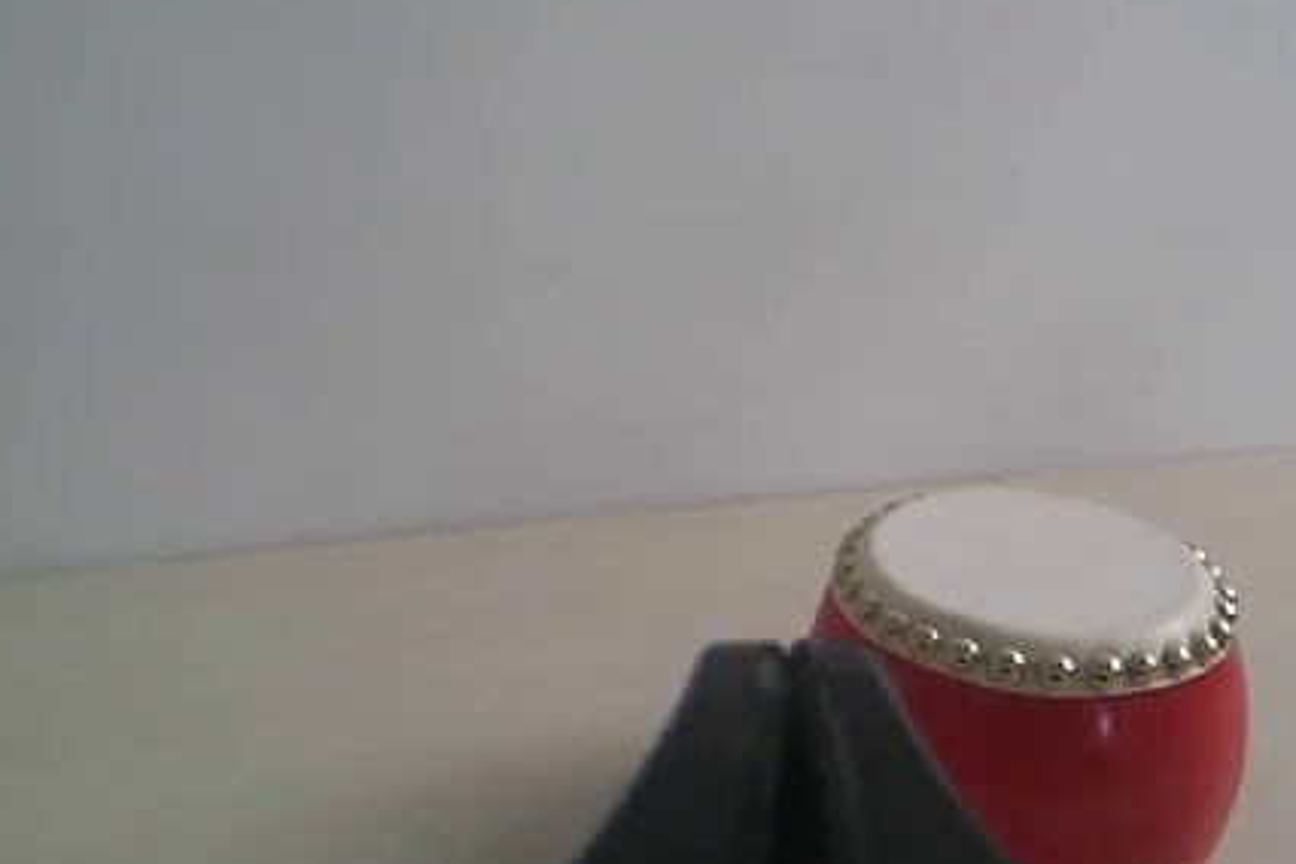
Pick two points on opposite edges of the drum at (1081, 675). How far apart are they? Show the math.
Real span ≈ 13.5 cm
Opposite edges: (925, 496), (1219, 834)
Span in pixels = √((1219 - 925)² + (834 - 496)²) = 448 px
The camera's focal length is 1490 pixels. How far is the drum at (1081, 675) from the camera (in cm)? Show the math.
Depth = focal length × real span / span in pixels = 1490 × 13.5 / 448 = 44.9 cm
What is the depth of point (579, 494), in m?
0.731
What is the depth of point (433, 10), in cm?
62.8
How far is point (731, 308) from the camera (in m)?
0.721
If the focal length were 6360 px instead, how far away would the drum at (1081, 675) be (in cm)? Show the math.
Depth = focal length × real span / span in pixels = 6360 × 13.5 / 448 = 191.7 cm
